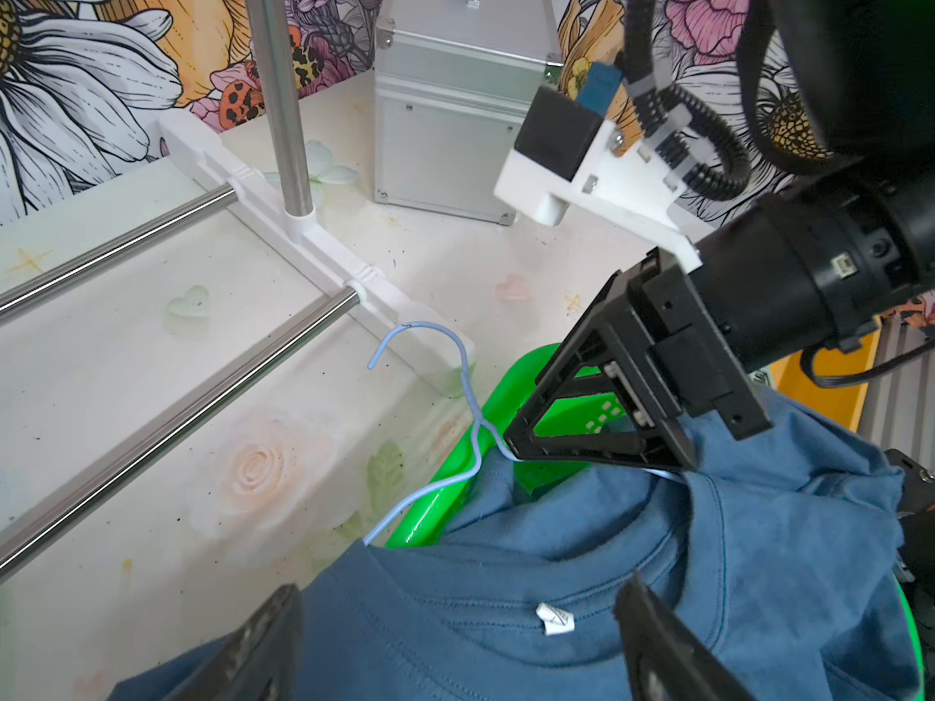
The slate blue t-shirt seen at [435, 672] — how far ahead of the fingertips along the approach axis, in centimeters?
3.2

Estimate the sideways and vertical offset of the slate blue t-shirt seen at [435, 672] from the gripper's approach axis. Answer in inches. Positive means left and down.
(+0.5, +3.1)

